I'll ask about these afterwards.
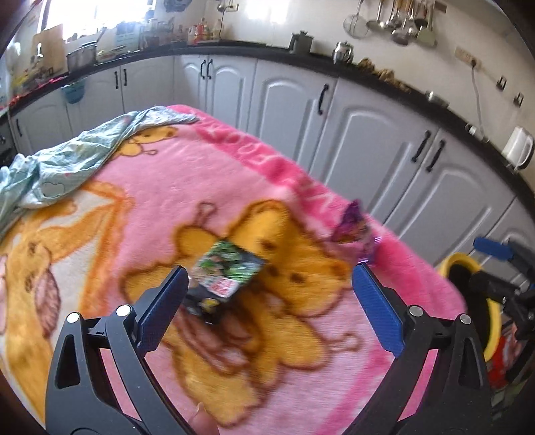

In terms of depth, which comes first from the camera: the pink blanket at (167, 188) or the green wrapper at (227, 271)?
The green wrapper, I think.
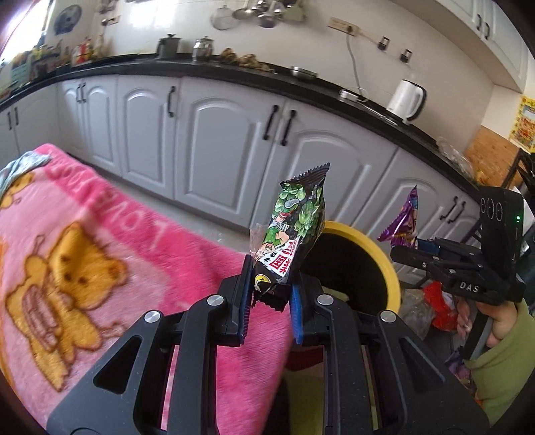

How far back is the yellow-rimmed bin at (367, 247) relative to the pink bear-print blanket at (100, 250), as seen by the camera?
23.6 cm, approximately.
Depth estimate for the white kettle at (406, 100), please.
72.0 cm.
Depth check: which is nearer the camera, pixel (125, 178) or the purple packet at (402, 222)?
The purple packet at (402, 222), by the look of it.
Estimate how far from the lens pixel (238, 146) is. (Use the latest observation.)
It's roughly 71.0 cm from the lens.
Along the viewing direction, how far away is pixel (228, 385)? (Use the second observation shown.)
14.3 cm, roughly.
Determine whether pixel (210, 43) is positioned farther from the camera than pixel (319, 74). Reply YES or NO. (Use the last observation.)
NO
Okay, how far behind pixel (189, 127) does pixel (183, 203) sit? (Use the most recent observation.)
That's about 28.2 cm.
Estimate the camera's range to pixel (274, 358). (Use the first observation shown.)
13.3 cm from the camera.
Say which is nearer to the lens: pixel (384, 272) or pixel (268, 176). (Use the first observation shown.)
Pixel (384, 272), it seems.
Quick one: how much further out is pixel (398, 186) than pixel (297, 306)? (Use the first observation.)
Looks like 47.8 cm.
